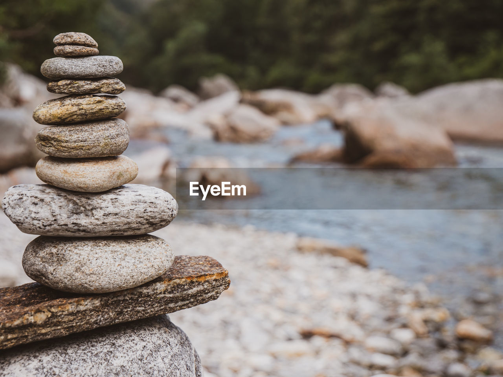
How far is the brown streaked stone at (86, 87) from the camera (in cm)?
228.3
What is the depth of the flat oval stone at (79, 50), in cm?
224.6
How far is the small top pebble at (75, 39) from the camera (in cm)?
224.6
